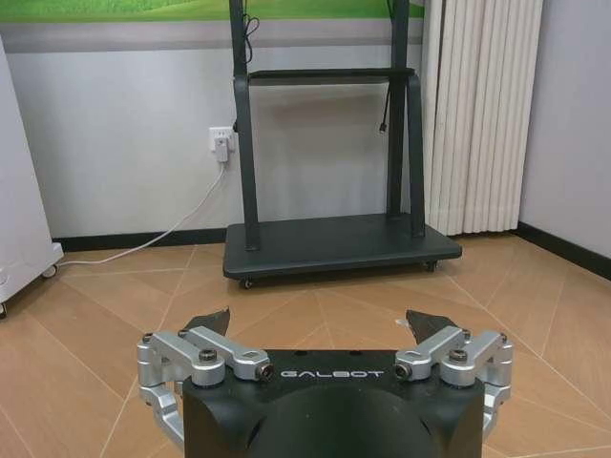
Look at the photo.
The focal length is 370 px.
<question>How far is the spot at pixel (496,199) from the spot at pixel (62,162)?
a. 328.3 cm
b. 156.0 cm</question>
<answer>b. 156.0 cm</answer>
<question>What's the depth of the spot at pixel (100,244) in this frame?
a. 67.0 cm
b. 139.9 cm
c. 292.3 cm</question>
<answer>b. 139.9 cm</answer>
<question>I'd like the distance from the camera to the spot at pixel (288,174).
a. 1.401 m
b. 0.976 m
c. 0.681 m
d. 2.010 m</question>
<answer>a. 1.401 m</answer>
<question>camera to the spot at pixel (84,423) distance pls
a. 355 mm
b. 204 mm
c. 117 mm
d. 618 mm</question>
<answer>d. 618 mm</answer>
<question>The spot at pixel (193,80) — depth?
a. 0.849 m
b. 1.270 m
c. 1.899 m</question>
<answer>b. 1.270 m</answer>
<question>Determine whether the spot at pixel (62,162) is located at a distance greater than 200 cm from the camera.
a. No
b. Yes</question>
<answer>a. No</answer>
